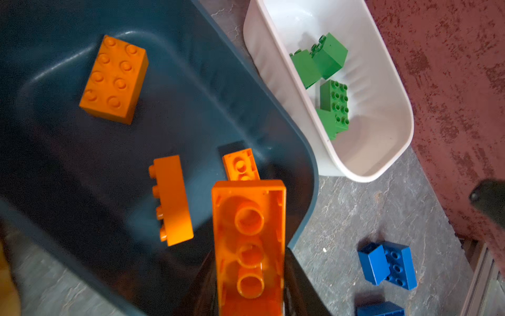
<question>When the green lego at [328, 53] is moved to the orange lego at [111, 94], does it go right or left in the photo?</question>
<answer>left</answer>
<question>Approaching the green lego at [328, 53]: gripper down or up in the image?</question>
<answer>up</answer>
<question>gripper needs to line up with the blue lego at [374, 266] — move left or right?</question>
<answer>right</answer>
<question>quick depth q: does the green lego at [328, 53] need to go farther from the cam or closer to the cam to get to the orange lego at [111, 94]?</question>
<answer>closer</answer>
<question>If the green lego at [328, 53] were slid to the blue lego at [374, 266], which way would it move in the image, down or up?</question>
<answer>down</answer>
